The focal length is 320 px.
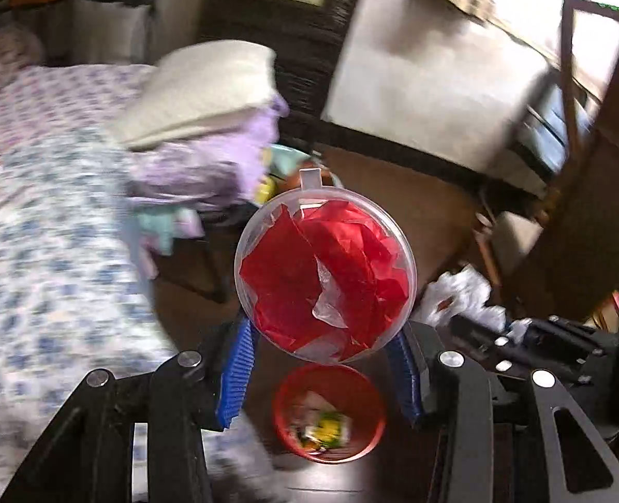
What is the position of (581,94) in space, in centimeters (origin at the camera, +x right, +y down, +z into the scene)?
(140.8, -76.2, 103.3)

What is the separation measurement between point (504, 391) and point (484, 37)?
5.312 feet

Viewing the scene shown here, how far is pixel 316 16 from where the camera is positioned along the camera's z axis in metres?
0.936

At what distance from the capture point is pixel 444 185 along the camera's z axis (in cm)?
163.8

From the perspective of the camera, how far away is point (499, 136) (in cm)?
143.2

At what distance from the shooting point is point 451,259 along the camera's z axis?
71.1cm

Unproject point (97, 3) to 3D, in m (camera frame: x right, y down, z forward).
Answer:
(-1.030, -1.116, 0.895)

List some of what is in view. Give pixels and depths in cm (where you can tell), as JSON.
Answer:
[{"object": "clear plastic cup", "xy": [326, 274]}, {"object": "bed", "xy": [11, 260]}, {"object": "red bin", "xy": [328, 415], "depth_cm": 62.5}, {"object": "white wad", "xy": [462, 295], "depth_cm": 20.9}]

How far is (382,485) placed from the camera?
592 mm

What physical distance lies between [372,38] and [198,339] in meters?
1.358

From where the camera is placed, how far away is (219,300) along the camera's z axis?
0.838 meters

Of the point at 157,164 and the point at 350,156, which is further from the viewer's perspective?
the point at 350,156

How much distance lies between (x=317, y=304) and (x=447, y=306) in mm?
152

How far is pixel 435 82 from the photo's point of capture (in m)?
1.282

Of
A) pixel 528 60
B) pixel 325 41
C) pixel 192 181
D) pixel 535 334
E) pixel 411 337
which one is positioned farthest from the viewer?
pixel 528 60

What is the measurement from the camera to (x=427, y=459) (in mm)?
652

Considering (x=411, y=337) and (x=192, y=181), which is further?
(x=192, y=181)

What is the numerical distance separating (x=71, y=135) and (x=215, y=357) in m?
0.487
